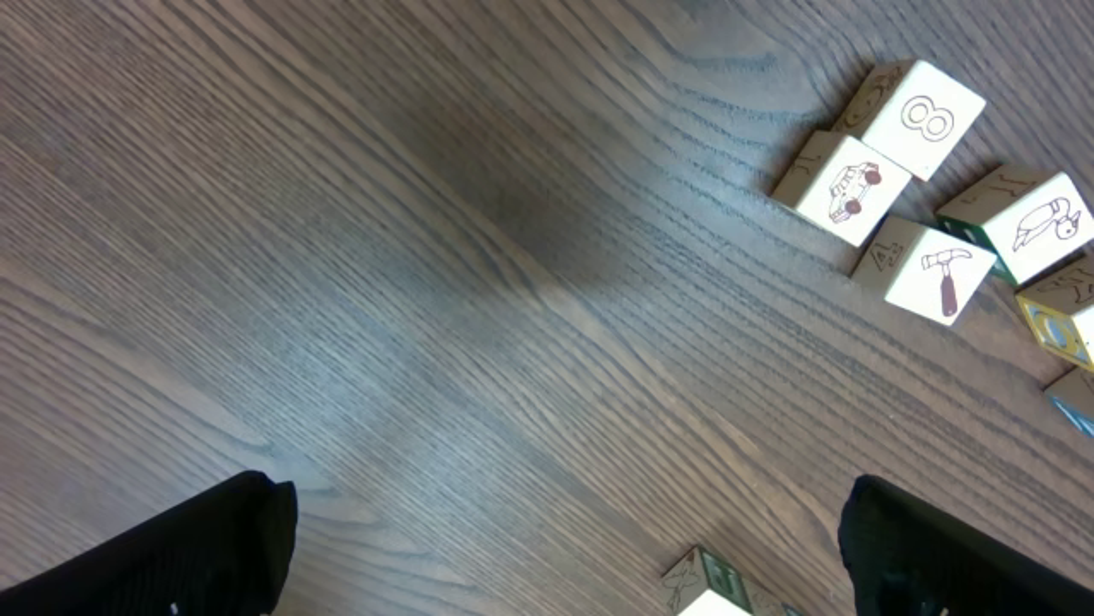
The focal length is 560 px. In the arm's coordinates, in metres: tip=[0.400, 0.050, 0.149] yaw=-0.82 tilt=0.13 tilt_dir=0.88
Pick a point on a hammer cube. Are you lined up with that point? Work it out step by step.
Hammer cube: pixel (925, 267)
Where the gripper would land: (553, 271)
Error right in the picture: about 0.140 m
Error up in the picture: about 0.012 m
Picture right, in the arm's axes = (cos(yaw), sin(yaw)) = (cos(-0.82), sin(-0.82)) = (0.682, -0.731)
Picture up, in the arm's axes = (-sin(yaw), cos(yaw)) = (0.731, 0.682)
Move = error right * picture right + error up * picture up = 0.140 * (0.682, -0.731) + 0.012 * (0.731, 0.682) = (0.104, -0.094) m
New position = tip + move = (0.400, 0.050) + (0.104, -0.094) = (0.504, -0.044) m
Distance to move = sqrt(0.104^2 + (-0.094)^2) = 0.140 m
Lined up (within 0.02 m)? 0.140 >= 0.02, so no
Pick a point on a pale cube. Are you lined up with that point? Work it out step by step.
Pale cube: pixel (913, 110)
Where the gripper would land: (553, 271)
Error right in the picture: about 0.123 m
Error up in the picture: about 0.067 m
Picture right, in the arm's axes = (cos(yaw), sin(yaw)) = (cos(-0.82), sin(-0.82)) = (0.682, -0.731)
Picture up, in the arm's axes = (-sin(yaw), cos(yaw)) = (0.731, 0.682)
Move = error right * picture right + error up * picture up = 0.123 * (0.682, -0.731) + 0.067 * (0.731, 0.682) = (0.133, -0.044) m
New position = tip + move = (0.400, 0.050) + (0.133, -0.044) = (0.533, 0.006) m
Distance to move = sqrt(0.133^2 + (-0.044)^2) = 0.140 m
Lined up (within 0.02 m)? 0.140 >= 0.02, so no
